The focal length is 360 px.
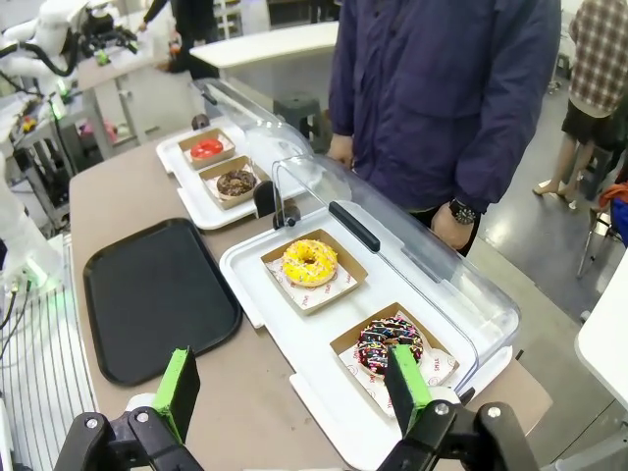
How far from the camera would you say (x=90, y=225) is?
2.491 feet

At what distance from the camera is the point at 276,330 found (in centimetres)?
53.7

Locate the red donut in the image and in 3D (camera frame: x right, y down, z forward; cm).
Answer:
(206, 148), at (-29.0, -25.2, 90.3)

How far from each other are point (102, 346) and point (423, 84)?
2.327 feet

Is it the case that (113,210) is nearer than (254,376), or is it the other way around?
(254,376)

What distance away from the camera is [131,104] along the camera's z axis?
6.729 ft

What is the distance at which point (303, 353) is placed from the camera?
0.507 metres

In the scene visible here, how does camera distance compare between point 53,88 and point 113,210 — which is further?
point 53,88

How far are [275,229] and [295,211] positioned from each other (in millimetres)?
51

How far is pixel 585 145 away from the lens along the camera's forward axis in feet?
5.489

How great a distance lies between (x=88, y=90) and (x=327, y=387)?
1778 mm

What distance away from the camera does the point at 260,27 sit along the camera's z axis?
297.0 cm

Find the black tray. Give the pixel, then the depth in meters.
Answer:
(157, 294), 0.602 meters

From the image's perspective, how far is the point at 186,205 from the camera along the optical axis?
74.5 cm

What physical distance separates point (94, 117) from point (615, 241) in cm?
300.1

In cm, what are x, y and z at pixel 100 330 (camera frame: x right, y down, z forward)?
(-38.7, 15.9, 55.0)

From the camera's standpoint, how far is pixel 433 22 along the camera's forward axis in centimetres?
46.5

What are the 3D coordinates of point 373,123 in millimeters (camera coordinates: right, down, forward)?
(121, -246, 699)

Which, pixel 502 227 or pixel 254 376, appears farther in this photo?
pixel 502 227
